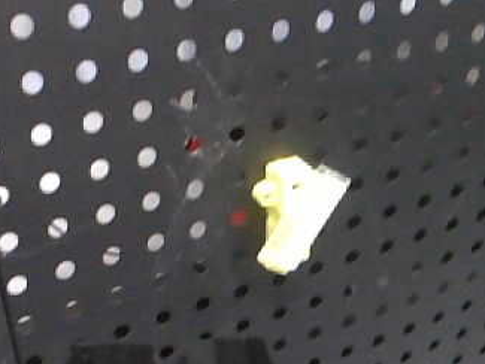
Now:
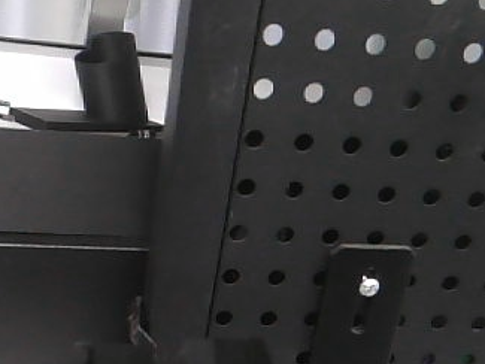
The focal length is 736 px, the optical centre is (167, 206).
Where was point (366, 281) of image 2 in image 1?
out of view
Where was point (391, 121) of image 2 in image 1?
[153, 336]
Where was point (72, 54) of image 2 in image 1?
out of view
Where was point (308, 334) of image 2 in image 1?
out of view
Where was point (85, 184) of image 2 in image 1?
out of view
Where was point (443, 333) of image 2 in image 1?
out of view
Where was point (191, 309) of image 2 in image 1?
out of view
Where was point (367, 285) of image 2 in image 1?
out of view
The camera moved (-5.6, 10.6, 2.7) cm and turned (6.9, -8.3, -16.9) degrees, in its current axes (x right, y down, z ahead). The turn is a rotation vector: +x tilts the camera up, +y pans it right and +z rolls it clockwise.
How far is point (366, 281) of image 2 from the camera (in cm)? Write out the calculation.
In image 1: out of view, so can't triangulate
Estimated depth ≈ 24.7 cm
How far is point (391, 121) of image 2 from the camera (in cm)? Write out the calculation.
In image 1: (153, 336)
Lens distortion: small
With the camera's turn undone = (153, 336) rotated by (-6.9, 8.3, 16.9) degrees = (208, 435)
Disparity in y = 435 - 121 = 314 px
Pixels from centre = 435 - 206 = 229 px
Depth = (focal length · move down - pixels from centre · move ahead) / disparity = (736 · 10.6 - 229 · 2.7) / 314 = (7801.6 - 618.3) / 314 = 7183.3 / 314 = 22.9 cm
